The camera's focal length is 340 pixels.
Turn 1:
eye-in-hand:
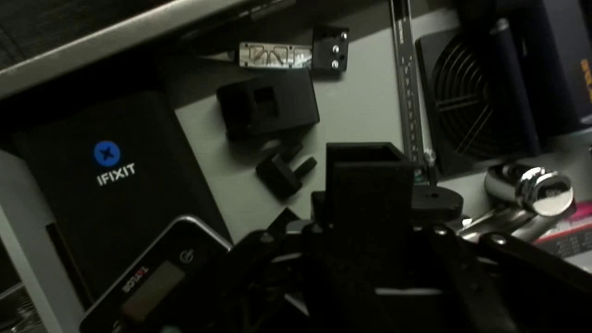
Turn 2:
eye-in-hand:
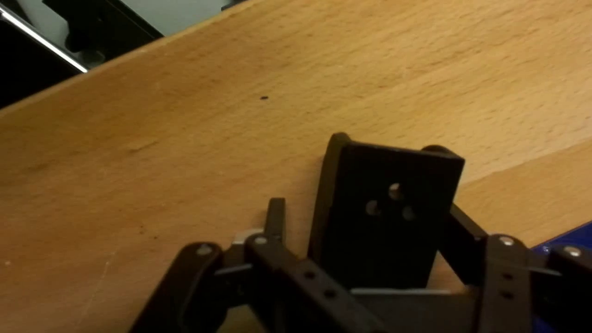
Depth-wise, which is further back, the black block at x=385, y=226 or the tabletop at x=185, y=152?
tabletop
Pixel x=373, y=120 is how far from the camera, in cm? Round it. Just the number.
16
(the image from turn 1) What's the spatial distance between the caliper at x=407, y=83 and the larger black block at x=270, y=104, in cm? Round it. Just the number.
13
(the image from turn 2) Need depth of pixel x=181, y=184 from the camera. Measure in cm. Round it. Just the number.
17
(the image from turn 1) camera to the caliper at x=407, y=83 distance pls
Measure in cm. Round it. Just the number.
30
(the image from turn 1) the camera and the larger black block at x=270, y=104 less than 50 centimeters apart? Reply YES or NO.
YES
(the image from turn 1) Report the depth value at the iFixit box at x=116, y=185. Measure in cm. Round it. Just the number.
29
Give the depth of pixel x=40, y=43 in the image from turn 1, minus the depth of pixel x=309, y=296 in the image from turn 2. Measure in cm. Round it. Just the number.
99
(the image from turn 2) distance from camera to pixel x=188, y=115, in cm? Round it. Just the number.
16
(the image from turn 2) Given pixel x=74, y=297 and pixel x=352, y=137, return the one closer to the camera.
pixel x=352, y=137
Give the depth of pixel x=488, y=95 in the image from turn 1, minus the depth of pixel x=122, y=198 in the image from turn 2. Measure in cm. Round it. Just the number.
13
